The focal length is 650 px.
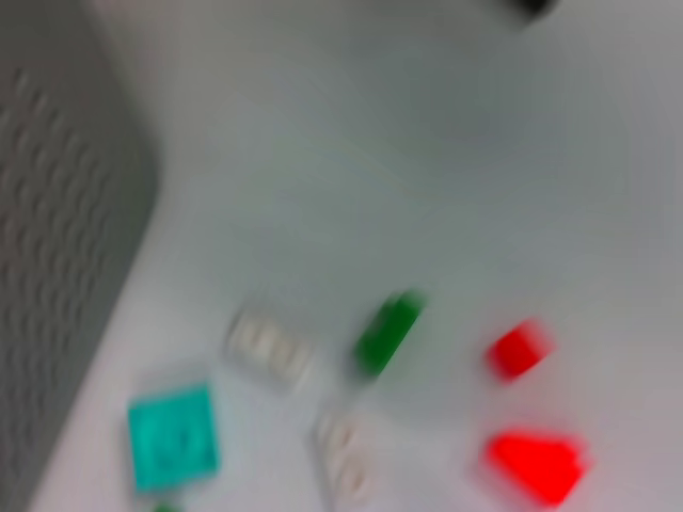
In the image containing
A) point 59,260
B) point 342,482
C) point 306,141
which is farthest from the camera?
point 306,141

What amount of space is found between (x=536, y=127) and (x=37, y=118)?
22.3 centimetres

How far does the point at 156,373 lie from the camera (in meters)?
0.283

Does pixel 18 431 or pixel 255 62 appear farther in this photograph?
pixel 255 62

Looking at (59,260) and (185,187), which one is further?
(185,187)

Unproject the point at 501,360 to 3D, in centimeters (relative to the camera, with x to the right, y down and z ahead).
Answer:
(7.2, 4.3, 28.4)

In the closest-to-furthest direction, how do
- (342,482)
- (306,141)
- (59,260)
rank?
(59,260) → (342,482) → (306,141)

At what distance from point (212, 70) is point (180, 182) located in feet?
0.198

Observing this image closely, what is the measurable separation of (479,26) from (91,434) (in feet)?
0.866

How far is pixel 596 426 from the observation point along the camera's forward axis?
0.913 ft

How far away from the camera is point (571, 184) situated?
0.307 m

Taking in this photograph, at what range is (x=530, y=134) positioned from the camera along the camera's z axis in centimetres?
31.3

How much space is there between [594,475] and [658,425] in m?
0.036

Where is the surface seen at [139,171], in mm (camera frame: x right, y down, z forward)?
(-83, -38, 277)

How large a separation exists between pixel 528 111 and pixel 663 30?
0.274 feet

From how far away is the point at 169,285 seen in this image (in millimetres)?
293

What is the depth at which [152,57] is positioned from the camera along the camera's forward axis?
32.4cm

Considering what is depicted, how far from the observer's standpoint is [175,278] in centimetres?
29.4

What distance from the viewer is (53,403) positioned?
249 mm

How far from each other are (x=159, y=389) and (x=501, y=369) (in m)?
0.148

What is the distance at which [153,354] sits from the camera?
285mm

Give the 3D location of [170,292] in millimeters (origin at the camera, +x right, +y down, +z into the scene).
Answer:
(-74, 14, 293)

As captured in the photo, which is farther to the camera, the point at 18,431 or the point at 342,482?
the point at 342,482
